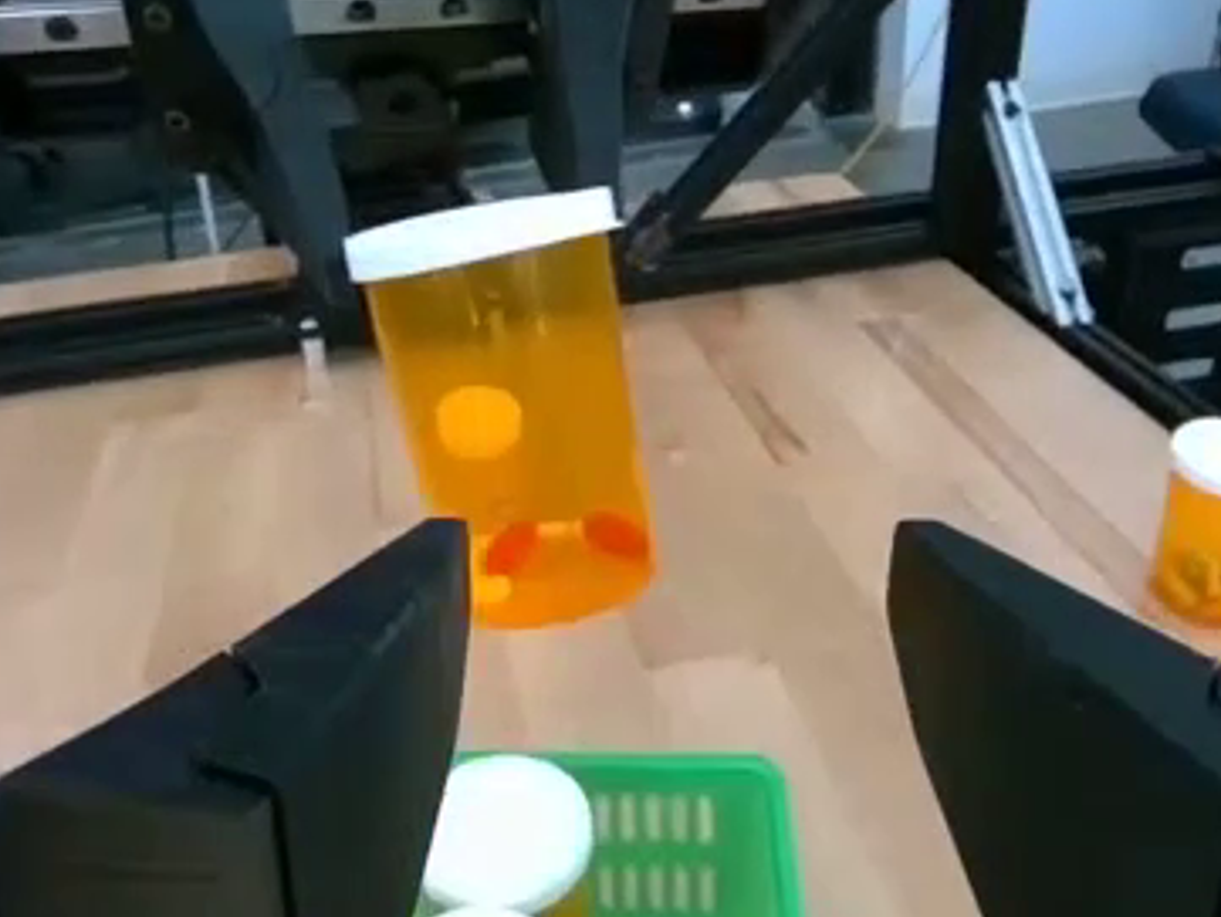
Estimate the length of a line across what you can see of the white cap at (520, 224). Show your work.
Actual size ≈ 4.2 cm
Edges: (346, 259), (615, 206)
Size in the image = sqrt((615 - 346)^2 + (259 - 206)^2) = 274 px
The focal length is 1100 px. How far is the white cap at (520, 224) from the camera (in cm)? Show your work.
Depth = focal length * actual size / size in the image = 1100 * 4.2 / 274 = 16.9 cm
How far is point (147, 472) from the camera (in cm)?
55.5
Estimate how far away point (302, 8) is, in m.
0.23
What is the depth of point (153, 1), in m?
0.21
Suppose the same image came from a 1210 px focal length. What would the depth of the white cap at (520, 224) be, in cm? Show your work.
Depth = focal length * actual size / size in the image = 1210 * 4.2 / 274 = 18.5 cm
